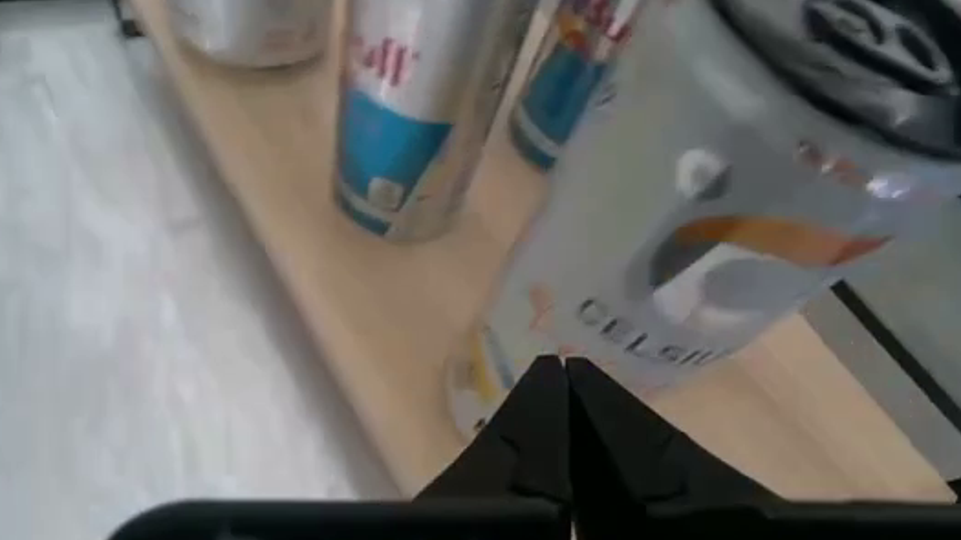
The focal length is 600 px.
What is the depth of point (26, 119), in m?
0.266
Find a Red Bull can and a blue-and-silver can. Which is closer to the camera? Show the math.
Red Bull can: pixel (445, 0), depth ≈ 14.7 cm
Blue-and-silver can: pixel (562, 94), depth ≈ 24.3 cm
Comparison: 14.7 < 24.3
Closer to the camera: Red Bull can
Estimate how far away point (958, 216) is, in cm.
219.1
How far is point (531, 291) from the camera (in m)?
0.149
